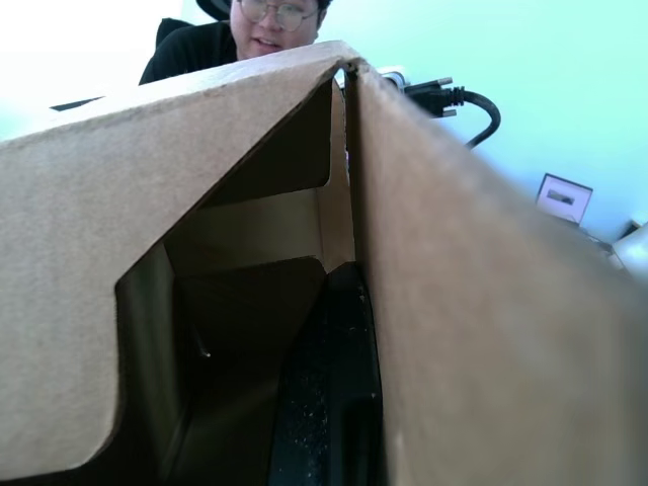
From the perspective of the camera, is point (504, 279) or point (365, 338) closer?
point (504, 279)

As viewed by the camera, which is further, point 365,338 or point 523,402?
point 365,338

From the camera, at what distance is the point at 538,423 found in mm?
37

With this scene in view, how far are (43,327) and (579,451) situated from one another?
6.1 centimetres

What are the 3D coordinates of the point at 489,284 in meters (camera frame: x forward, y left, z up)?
(0.042, -0.017, -0.005)

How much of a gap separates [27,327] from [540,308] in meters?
0.060

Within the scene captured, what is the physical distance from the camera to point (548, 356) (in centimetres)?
3.5

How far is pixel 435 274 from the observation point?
51mm

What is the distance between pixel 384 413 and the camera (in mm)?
60

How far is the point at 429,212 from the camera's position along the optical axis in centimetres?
5.2

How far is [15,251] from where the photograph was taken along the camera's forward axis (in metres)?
0.050

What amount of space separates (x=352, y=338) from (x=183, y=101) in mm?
42

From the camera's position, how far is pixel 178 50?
86.1 cm

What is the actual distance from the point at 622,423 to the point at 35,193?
0.066m

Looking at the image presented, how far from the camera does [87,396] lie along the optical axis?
0.167ft

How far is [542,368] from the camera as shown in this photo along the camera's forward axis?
0.119 ft

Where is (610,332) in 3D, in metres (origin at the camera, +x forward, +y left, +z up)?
(0.033, -0.024, -0.008)

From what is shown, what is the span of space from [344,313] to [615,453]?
1.69 inches

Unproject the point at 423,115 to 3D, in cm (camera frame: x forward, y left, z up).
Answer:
(5.7, -1.4, 1.8)
